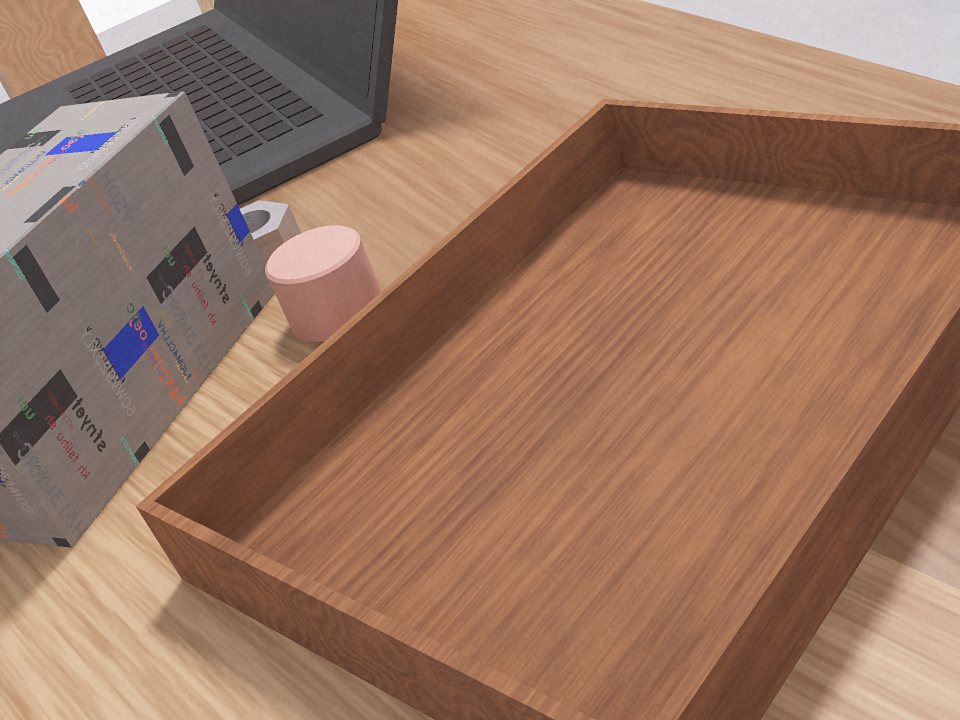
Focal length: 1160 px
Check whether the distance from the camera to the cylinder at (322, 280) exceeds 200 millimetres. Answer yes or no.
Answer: Yes.
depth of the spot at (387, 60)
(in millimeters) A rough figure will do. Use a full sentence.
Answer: The estimated depth of the spot at (387, 60) from the camera is 625 millimetres.
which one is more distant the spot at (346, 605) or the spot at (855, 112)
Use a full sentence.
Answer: Ranking the spot at (346, 605) and the spot at (855, 112) by depth, the farther comes out as the spot at (855, 112).
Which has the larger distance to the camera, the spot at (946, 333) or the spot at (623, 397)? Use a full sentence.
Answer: Of the spot at (946, 333) and the spot at (623, 397), the one farther from the camera is the spot at (623, 397).
